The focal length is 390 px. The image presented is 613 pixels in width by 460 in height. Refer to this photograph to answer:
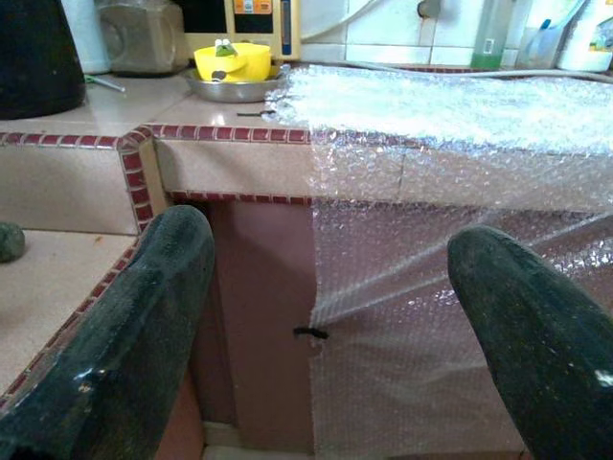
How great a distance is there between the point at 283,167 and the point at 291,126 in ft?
0.144

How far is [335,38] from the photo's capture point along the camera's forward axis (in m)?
0.843

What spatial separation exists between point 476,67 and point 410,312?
0.586m

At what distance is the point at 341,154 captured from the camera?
0.393 metres

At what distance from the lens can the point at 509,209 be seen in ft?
1.308

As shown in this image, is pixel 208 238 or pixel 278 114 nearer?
pixel 208 238

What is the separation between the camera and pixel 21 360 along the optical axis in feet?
0.911

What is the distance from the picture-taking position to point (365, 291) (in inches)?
18.31

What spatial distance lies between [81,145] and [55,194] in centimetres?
7.0

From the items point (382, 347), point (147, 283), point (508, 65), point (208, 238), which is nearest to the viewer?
point (147, 283)

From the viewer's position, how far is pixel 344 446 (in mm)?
735

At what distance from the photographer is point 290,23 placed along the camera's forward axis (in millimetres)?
697

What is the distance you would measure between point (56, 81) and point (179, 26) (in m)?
0.293

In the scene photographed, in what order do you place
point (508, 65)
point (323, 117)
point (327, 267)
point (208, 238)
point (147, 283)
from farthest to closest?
1. point (508, 65)
2. point (327, 267)
3. point (323, 117)
4. point (208, 238)
5. point (147, 283)

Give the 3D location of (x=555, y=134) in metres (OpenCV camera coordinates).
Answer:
(0.239, -0.093, 0.371)

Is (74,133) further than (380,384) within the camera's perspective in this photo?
No

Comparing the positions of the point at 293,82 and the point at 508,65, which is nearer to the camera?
the point at 293,82

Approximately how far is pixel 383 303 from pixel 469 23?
2.196ft

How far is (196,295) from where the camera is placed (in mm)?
87

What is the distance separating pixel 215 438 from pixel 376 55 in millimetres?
918

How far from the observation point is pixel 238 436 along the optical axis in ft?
2.700

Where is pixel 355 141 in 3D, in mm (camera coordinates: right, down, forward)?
(46, -89, 388)

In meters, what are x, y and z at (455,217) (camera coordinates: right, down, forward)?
(0.156, -0.014, 0.411)
